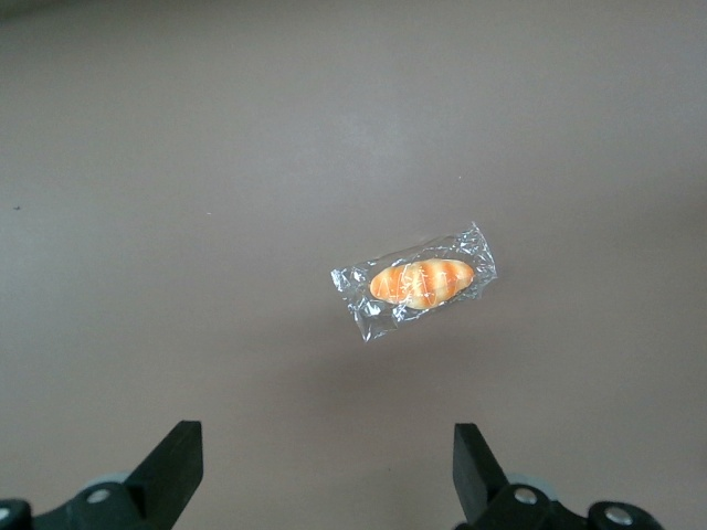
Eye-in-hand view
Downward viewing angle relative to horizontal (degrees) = 82
